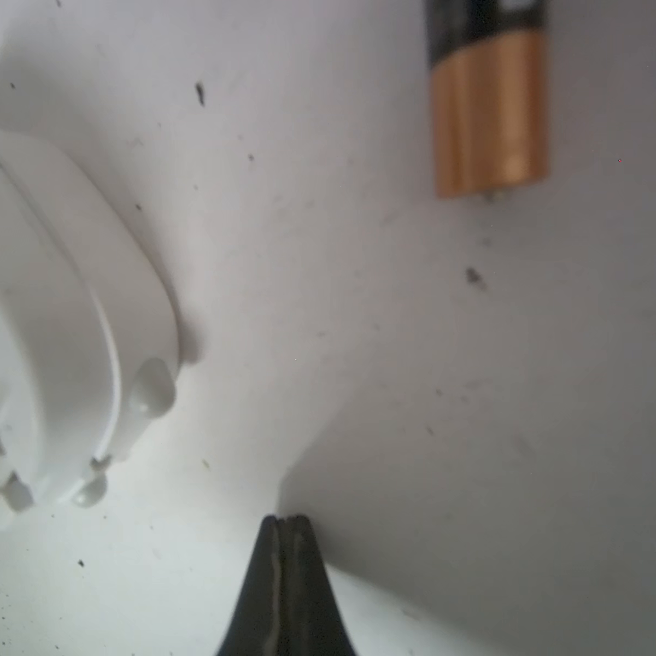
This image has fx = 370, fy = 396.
fingertips → the black-and-copper battery - 3.9 inches
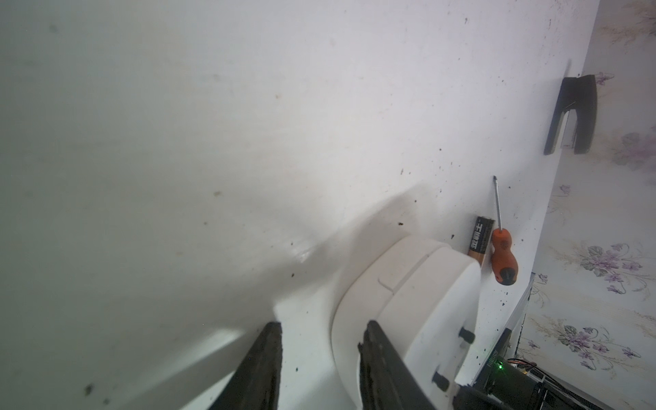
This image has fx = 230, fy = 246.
fingertips → the orange-handled screwdriver - 11.3 inches
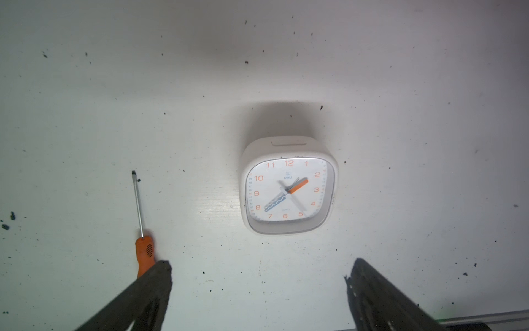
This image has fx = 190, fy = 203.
fingertips → the alarm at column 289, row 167 - 3.6 inches
